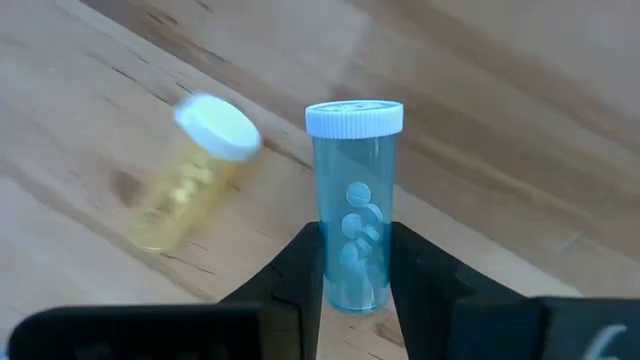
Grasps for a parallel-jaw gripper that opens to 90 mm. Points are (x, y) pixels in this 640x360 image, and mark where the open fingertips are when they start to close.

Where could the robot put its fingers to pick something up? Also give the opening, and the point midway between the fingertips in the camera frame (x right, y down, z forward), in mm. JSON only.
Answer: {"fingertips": [[199, 158], [250, 85]], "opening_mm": 36, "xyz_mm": [-38, -21, 119]}

